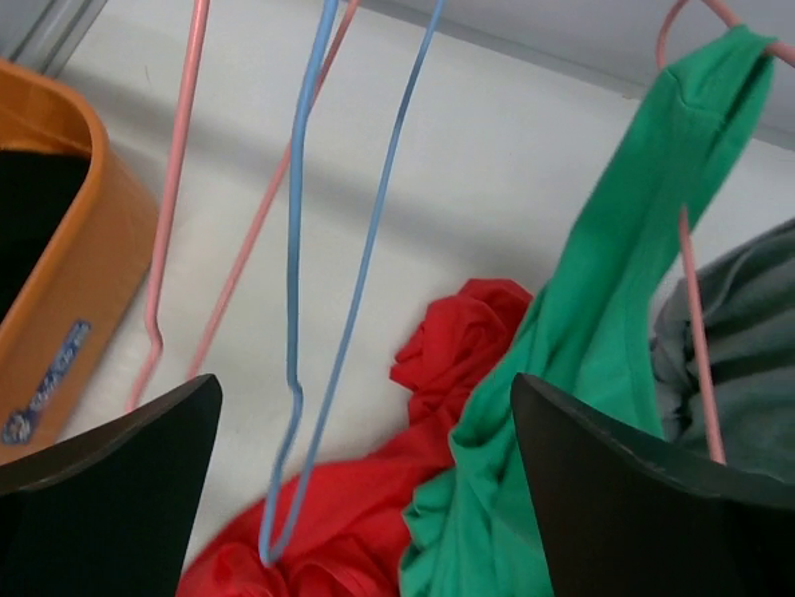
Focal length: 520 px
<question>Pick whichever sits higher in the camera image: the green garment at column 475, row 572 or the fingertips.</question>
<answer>The fingertips</answer>
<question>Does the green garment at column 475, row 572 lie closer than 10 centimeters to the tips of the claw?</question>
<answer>Nope</answer>
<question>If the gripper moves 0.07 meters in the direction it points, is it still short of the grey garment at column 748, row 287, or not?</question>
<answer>Yep</answer>
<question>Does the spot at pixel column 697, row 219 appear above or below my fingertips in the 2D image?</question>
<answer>Above</answer>
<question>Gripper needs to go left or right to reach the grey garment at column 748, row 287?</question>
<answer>Right</answer>
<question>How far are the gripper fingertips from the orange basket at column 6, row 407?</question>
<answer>393 millimeters</answer>
